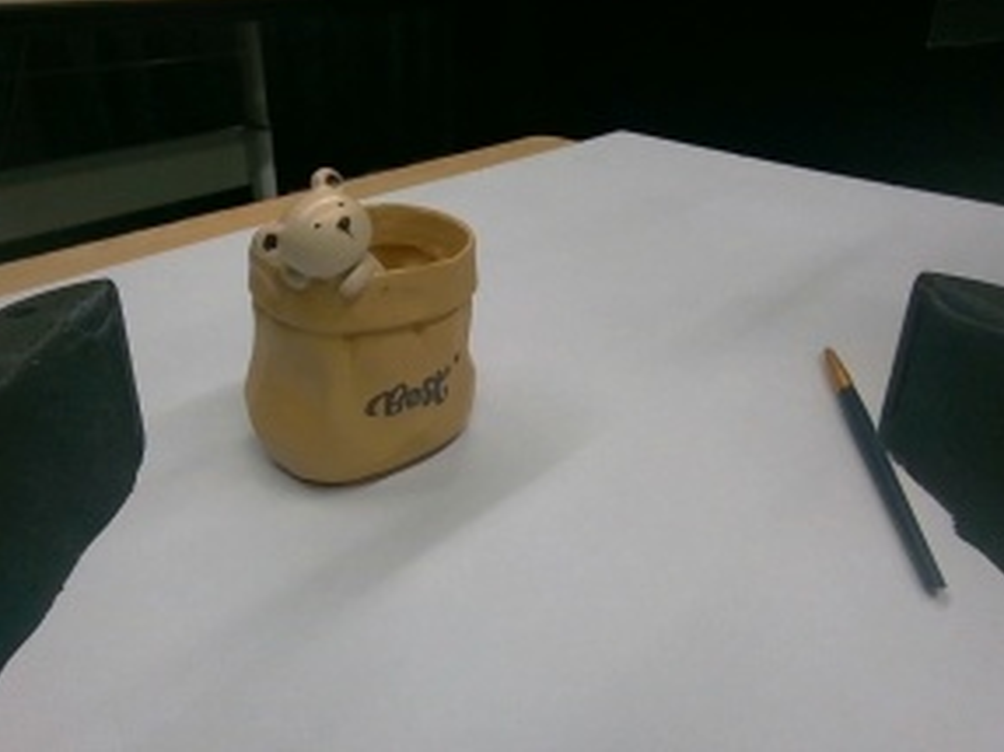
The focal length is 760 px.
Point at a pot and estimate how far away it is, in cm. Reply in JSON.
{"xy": [362, 362], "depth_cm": 24.1}
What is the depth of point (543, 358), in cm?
34.8
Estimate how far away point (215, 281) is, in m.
0.420
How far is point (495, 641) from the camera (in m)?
0.205
